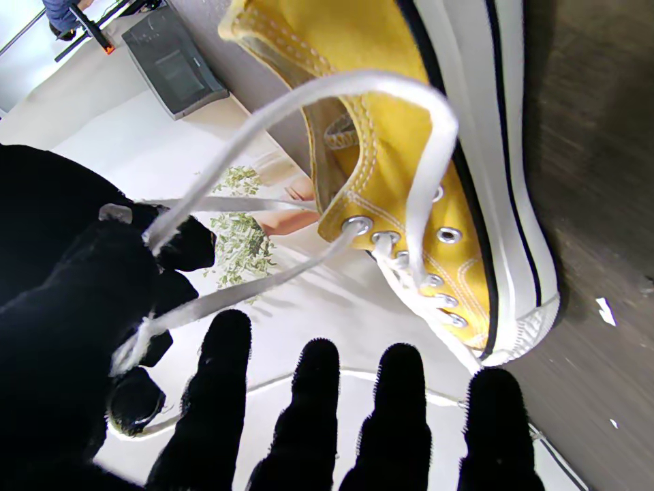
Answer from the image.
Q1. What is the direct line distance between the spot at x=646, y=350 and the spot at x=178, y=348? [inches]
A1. ~18.8 in

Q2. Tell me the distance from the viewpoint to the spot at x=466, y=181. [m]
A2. ~0.118 m

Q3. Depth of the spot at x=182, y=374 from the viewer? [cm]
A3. ~47.0 cm

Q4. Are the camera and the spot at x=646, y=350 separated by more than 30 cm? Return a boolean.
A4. False

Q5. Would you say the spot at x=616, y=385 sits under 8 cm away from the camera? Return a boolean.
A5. False

